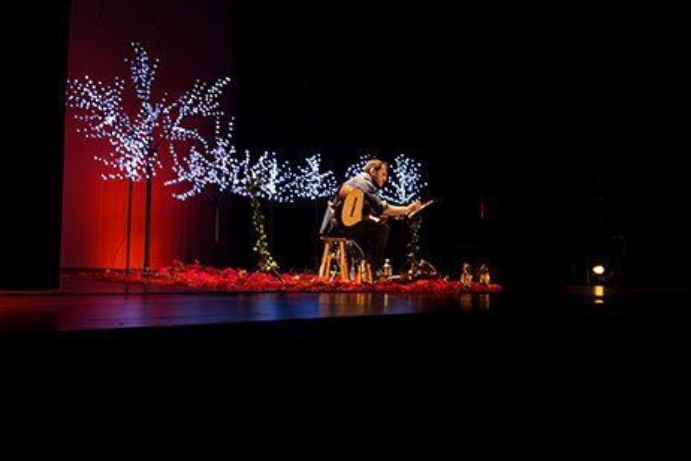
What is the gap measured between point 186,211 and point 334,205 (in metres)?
3.12

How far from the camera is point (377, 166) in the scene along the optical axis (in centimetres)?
781

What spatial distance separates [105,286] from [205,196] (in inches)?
173

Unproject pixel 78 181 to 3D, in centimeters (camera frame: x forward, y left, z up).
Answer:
(959, 290, 53)

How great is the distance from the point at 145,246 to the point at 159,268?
613mm

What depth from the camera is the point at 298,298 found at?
515 cm

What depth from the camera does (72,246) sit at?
9.58 m

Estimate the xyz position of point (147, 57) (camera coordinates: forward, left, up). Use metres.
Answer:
(10.03, 2.27, 1.97)

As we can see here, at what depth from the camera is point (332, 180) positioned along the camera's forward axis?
32.6ft

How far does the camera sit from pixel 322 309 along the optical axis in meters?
3.98

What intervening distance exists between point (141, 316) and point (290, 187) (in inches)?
262

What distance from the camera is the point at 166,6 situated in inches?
399

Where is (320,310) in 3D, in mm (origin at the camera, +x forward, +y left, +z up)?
(3848, 109, -350)

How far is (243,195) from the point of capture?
1033 cm

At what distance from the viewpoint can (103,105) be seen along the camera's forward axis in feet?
31.7

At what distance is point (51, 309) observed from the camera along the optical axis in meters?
3.76
